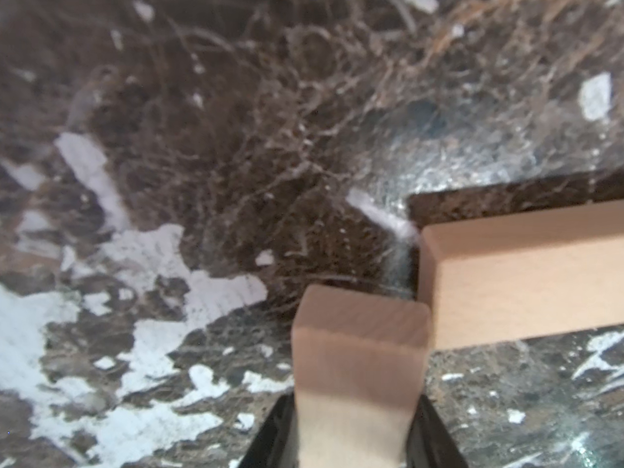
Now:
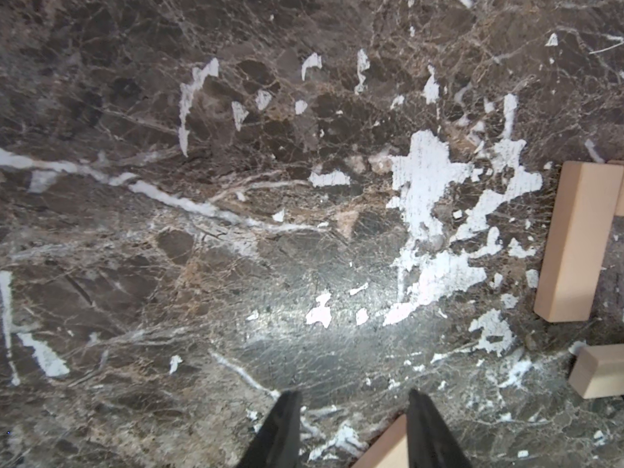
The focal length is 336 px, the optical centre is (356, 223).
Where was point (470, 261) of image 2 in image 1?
[179, 410]
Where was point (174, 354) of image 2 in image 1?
out of view
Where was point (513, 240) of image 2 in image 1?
[249, 375]
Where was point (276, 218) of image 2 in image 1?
out of view
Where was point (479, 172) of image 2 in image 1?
[102, 299]
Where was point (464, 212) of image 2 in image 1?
[117, 358]
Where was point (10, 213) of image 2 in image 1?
out of view
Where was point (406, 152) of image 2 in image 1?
out of view
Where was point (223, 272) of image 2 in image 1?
out of view
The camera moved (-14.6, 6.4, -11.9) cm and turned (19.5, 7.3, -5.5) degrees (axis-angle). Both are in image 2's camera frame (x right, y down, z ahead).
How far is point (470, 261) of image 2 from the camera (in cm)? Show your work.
Same point in image 1: (179, 410)
Lens distortion: small, but non-square pixels can throw off triangulation
Depth by eye ≈ 19.8 cm
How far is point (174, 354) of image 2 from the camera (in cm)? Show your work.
Same point in image 1: out of view, so can't triangulate
Depth by eye ≈ 17.6 cm
